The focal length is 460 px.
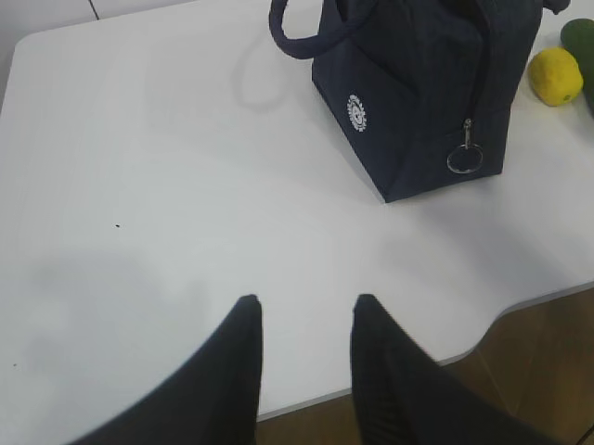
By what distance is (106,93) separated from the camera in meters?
0.56

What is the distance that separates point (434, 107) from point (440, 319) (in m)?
0.17

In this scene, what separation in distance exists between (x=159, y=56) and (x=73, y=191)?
235 millimetres

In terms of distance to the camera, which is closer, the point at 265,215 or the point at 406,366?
the point at 406,366

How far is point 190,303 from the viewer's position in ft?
1.26

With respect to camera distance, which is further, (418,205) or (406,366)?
(418,205)

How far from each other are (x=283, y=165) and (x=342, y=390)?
0.23 meters

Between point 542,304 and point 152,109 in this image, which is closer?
point 542,304

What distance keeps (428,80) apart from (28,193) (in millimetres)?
398

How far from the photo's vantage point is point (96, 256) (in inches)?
16.35

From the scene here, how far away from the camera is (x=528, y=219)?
420 millimetres

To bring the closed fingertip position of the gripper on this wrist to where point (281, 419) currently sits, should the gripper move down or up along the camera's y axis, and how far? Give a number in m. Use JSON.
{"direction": "down", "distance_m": 0.121}

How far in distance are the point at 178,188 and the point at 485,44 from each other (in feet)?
0.99

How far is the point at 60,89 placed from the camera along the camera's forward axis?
1.868 ft

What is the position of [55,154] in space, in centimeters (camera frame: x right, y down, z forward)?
(-26.2, -5.8, 49.9)

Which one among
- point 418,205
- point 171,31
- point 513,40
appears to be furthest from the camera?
point 171,31

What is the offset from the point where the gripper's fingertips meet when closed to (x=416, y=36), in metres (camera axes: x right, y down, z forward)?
(0.081, -0.151, 0.201)

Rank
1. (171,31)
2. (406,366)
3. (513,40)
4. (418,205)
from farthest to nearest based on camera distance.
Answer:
(171,31) → (418,205) → (513,40) → (406,366)

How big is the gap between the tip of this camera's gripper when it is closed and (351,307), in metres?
0.26

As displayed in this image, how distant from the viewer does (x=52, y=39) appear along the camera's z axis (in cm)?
63.9

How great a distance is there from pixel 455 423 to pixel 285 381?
0.29 m

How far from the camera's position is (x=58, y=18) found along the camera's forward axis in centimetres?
63.9

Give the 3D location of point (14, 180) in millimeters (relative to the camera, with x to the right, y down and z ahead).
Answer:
(-293, -28, 478)

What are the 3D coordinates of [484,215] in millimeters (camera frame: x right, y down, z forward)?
(174, 8, 425)

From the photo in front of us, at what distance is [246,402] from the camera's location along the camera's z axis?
94 millimetres

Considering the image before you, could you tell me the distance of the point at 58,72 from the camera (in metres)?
0.59

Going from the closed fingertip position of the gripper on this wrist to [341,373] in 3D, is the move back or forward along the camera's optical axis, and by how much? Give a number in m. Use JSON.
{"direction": "forward", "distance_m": 0.223}
